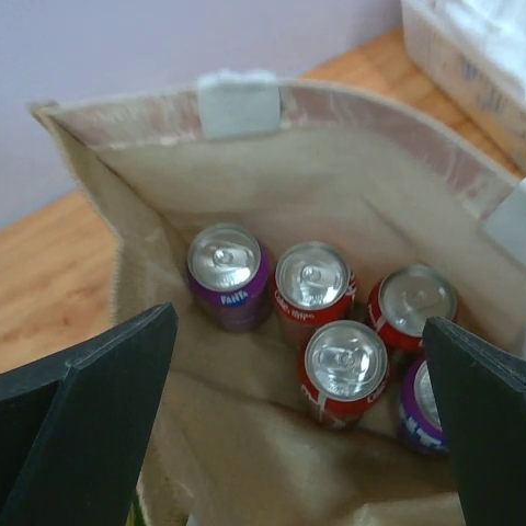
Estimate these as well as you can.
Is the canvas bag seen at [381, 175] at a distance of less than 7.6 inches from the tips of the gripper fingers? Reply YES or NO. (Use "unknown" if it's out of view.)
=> YES.
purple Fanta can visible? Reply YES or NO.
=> YES.
